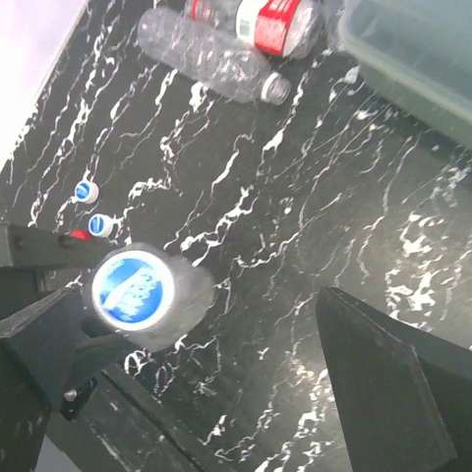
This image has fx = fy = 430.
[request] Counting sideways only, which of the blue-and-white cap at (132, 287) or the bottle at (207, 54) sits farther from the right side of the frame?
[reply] The blue-and-white cap.
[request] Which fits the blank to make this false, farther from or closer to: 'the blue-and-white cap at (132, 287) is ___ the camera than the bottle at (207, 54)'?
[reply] Farther from.
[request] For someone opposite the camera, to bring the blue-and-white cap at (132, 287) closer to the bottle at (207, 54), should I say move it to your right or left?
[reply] Left.
